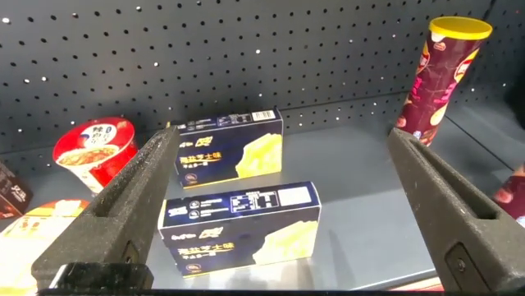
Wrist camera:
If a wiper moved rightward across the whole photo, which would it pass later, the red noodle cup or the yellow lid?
the yellow lid
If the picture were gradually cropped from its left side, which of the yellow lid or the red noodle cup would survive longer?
the yellow lid
